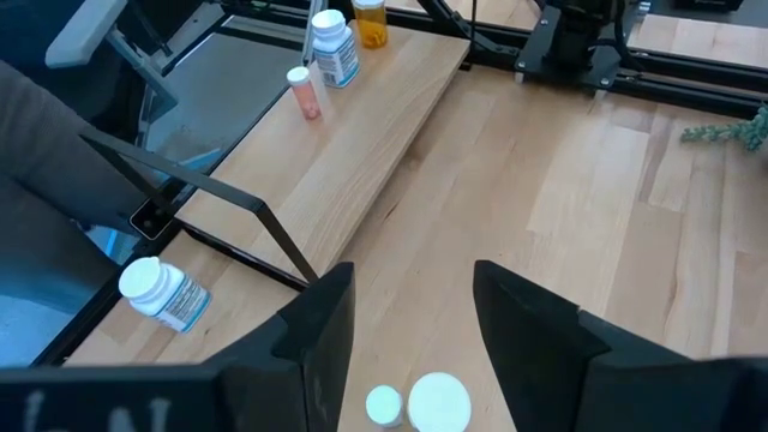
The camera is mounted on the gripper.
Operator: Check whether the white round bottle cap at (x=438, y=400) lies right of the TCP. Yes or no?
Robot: yes
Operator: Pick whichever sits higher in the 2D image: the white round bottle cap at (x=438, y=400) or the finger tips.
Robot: In the 2D image, the finger tips appear higher than the white round bottle cap at (x=438, y=400).
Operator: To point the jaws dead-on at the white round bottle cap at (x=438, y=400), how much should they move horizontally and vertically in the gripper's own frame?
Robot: Shift 3.0 cm to the right and 17.0 cm down.
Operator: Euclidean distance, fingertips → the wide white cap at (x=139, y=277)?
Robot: I'd put it at 33.9 cm.
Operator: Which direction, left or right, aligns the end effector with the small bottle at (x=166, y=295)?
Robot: I'd say left.
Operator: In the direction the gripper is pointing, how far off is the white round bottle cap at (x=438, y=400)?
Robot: Around 11.9 cm to go.
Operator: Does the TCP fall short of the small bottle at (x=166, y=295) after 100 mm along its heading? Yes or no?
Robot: yes
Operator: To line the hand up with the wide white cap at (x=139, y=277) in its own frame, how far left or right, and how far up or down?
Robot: To center the wide white cap at (x=139, y=277) on the tool axis, the gripper moves 23.3 cm to the left and 12.3 cm down.
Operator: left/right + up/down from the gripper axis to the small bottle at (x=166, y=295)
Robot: Aligning the claw with the small bottle at (x=166, y=295) in the end effector's frame takes 21.5 cm to the left and 14.5 cm down.
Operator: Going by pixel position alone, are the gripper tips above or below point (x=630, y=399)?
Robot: The gripper tips appear above point (x=630, y=399) in the photo.
